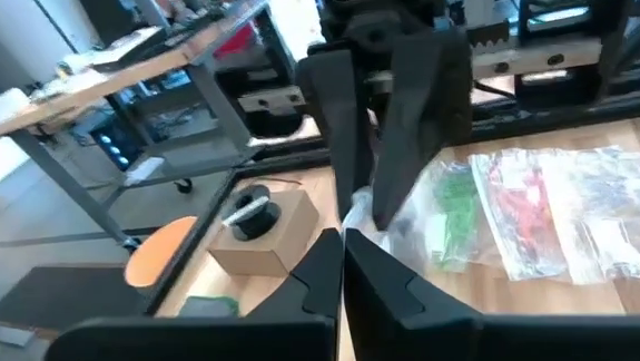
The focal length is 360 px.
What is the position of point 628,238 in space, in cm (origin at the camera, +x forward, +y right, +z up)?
(29.1, 24.6, -4.7)

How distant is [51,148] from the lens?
3436mm

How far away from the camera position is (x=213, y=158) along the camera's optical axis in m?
1.938

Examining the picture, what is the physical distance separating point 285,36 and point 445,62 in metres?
1.862

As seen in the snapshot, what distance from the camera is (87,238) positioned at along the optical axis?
8.777ft

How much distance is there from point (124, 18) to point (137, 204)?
2598mm

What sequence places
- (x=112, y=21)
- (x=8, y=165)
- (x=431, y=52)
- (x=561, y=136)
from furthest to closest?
1. (x=8, y=165)
2. (x=112, y=21)
3. (x=561, y=136)
4. (x=431, y=52)

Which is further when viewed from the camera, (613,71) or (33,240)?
(33,240)

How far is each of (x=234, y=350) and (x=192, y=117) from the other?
4.106m

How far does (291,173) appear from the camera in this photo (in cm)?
62.1

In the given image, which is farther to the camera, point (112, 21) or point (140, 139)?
point (112, 21)

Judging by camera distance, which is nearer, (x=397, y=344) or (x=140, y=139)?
(x=397, y=344)

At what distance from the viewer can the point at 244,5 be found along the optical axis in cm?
138.7

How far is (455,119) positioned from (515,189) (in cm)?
25.0

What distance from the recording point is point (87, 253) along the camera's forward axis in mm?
2498

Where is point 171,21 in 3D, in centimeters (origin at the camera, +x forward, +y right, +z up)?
(136.2, -56.7, 60.6)

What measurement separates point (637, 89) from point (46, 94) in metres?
1.865

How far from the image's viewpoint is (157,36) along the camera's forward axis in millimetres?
1261

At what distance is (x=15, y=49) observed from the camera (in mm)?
3593

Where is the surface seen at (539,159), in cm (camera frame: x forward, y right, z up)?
(39.5, 23.7, 2.2)

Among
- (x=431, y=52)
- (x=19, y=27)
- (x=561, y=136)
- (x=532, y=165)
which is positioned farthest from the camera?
(x=19, y=27)

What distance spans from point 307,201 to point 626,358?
44.7cm

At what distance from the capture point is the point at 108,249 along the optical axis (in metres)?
2.420
